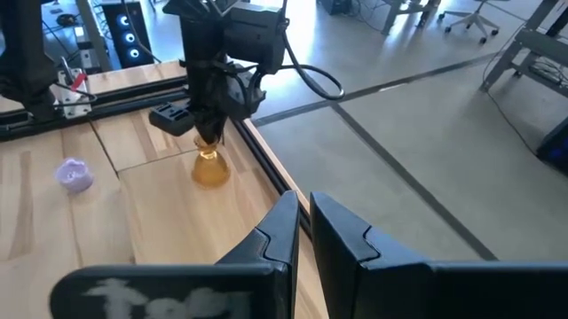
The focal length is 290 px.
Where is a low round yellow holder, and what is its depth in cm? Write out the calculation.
Pixel: (211, 172)
Opposite edges: (195, 161), (226, 164)
Apparent size = √((226 - 195)² + (164 - 161)²) = 31 px
Real size ≈ 5.4 cm
Distance = focal length × real size / apparent size = 290 × 5.4 / 31 = 50.5 cm
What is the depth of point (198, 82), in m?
0.391
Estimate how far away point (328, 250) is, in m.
0.081
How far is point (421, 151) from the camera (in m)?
1.944
